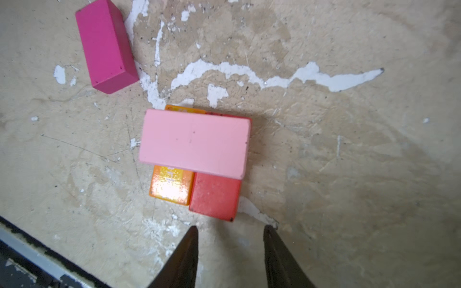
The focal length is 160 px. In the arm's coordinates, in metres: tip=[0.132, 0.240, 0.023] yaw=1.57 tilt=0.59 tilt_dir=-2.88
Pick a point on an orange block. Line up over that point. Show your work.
Orange block: at (172, 184)
Spot straight below the gripper: (232, 225)
Offset right in the image ≈ -0.036 m
Offset up in the image ≈ 0.027 m
Image right, in the arm's axes = (cos(yaw), sin(yaw)) = (cos(1.57), sin(1.57)) = (0.001, 1.000)
Image up, in the arm's axes = (-sin(yaw), cos(yaw)) = (-1.000, 0.001)
Move = offset right × image right + offset up × image up = -0.036 × (0.001, 1.000) + 0.027 × (-1.000, 0.001) = (-0.027, -0.036) m
New position = tip + move = (0.132, 0.240) + (-0.027, -0.036) = (0.105, 0.204) m
Distance to move = √((-0.027)² + (-0.036)²) = 0.045 m
Lined up before moving (within 0.02 m)? 0.045 ≥ 0.02, so no
